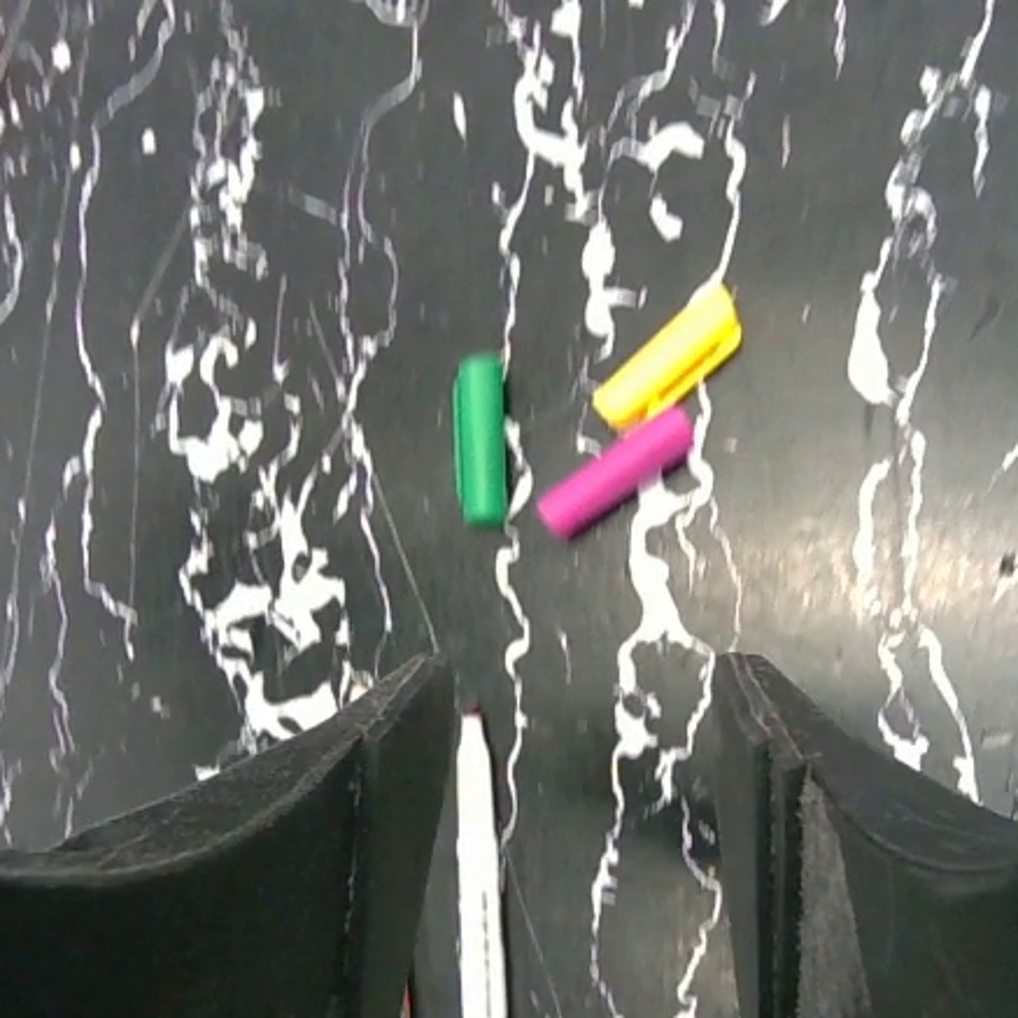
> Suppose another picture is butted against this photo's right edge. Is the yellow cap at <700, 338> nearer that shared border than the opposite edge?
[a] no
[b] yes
[b] yes
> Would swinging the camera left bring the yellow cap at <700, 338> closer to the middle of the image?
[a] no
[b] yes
[a] no
